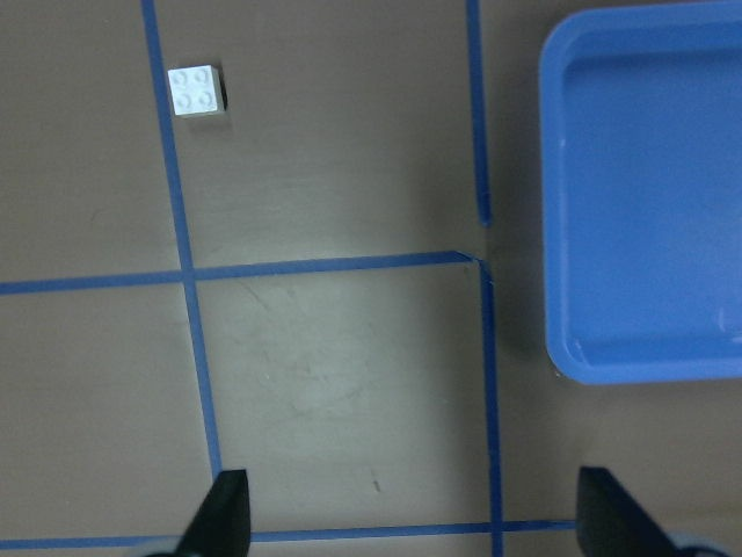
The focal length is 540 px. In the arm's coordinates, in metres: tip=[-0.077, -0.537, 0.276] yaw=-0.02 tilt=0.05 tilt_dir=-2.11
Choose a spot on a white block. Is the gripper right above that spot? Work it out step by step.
White block: pixel (194, 86)
Going straight down, the gripper lands at: (399, 298)
Offset right in the image ≈ -0.146 m
Offset up in the image ≈ 0.164 m
Image right, in the arm's axes = (cos(yaw), sin(yaw)) = (cos(-0.02), sin(-0.02)) = (1.000, -0.020)
Image up, in the arm's axes = (-sin(yaw), cos(yaw)) = (0.020, 1.000)
Move = offset right × image right + offset up × image up = -0.146 × (1.000, -0.020) + 0.164 × (0.020, 1.000) = (-0.143, 0.167) m
New position = tip + move = (-0.077, -0.537) + (-0.143, 0.167) = (-0.220, -0.370) m
Distance to move = √((-0.143)² + 0.167²) = 0.220 m
Lined up (within 0.02 m)? 0.220 ≥ 0.02, so no
